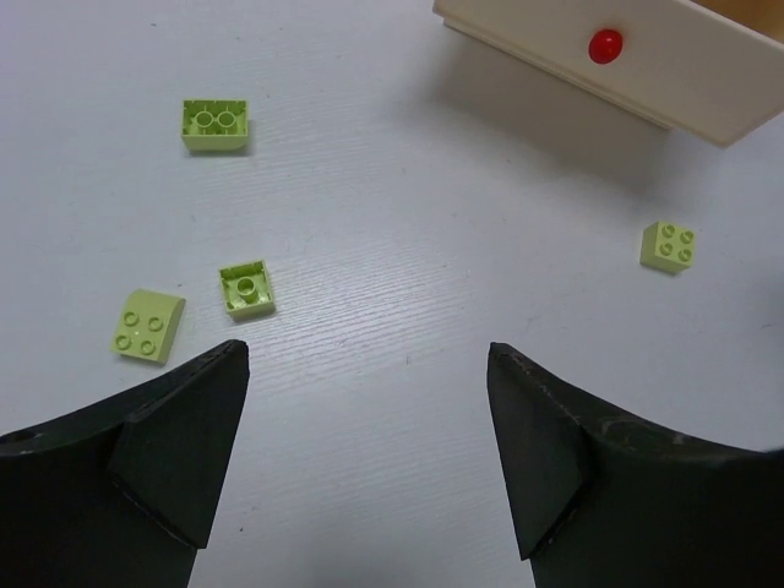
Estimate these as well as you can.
To make the green lego seen at (148, 324) bump the red knob seen at (605, 48) by a sideways shove, should the shove go leftward or rightward, as the camera sees it?
Answer: rightward
Suppose the red knob seen at (605, 48) leans over sideways onto the green lego seen at (148, 324). Which side of the red knob seen at (605, 48) should be propped, left or right, camera's view?
Answer: left
